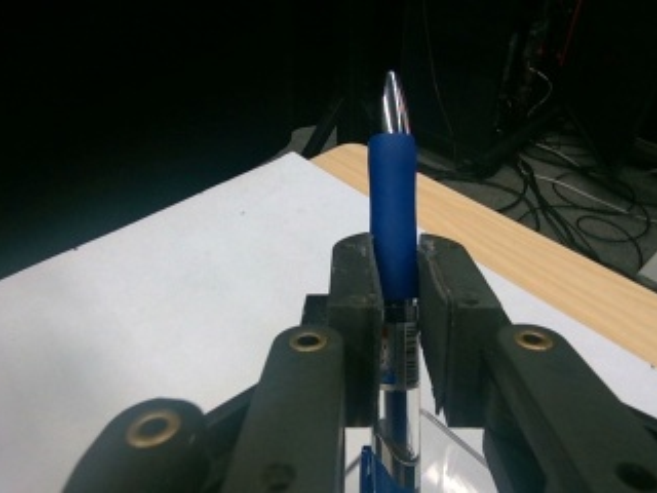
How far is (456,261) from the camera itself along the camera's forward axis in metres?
0.091

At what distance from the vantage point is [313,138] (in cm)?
147.4

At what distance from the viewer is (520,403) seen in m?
0.059

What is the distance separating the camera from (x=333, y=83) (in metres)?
1.446

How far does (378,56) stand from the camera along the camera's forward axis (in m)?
1.439

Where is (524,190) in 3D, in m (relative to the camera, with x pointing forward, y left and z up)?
(1.553, -0.703, 0.202)

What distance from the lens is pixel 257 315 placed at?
1.127 feet

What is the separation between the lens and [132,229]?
429 millimetres

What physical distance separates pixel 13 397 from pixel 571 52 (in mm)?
1946

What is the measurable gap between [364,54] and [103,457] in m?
1.480

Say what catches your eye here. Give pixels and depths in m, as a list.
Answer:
- blue pen (391, 206): 0.099 m

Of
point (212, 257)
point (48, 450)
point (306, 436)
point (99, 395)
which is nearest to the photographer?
point (306, 436)

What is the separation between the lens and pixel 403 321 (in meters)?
0.098

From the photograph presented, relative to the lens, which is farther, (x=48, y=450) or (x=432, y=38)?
(x=432, y=38)

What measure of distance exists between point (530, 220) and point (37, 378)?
141.4 centimetres

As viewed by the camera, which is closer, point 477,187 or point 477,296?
point 477,296

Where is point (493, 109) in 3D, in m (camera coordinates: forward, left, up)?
(1.462, -0.556, 0.459)

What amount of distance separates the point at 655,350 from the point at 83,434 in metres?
0.399
